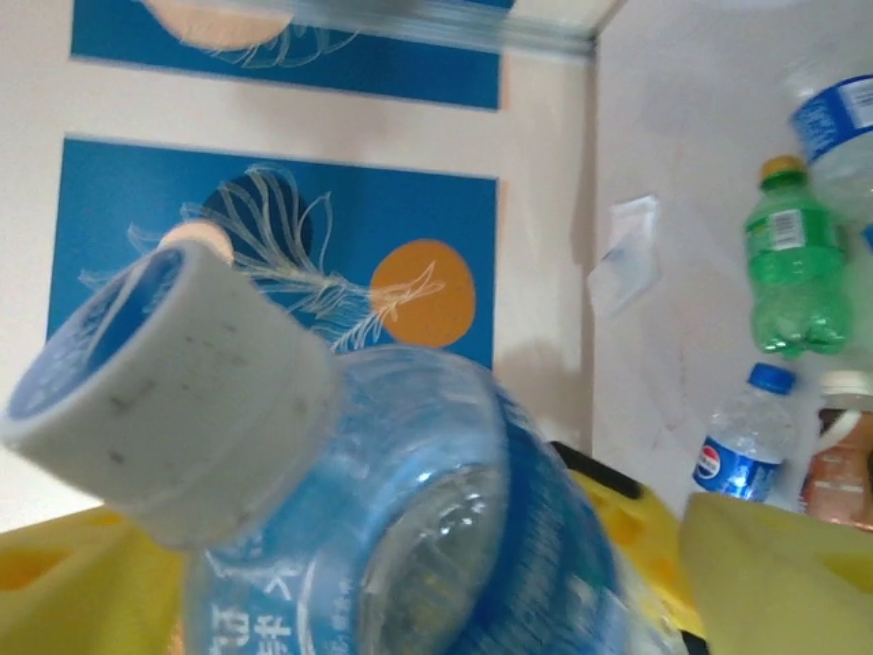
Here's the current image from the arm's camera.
Query: are your jaws right of the blue cap at pixel [771, 378]? (yes/no)
Result: no
Query: Gripper stays still; the green bottle moves. Left or right in the image to align?
Result: left
Query: Will moving the gripper forward by 17 cm undershoot the blue cap at pixel [771, 378] at the fingertips? (yes/no)
Result: yes
